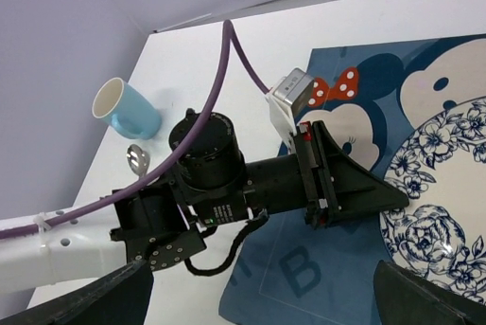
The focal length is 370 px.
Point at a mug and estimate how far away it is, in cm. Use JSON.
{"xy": [124, 109], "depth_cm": 64.1}
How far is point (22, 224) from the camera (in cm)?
30.5
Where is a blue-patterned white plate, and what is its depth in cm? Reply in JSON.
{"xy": [481, 171], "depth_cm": 37.2}
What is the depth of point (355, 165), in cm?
36.7
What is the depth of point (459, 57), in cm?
43.3
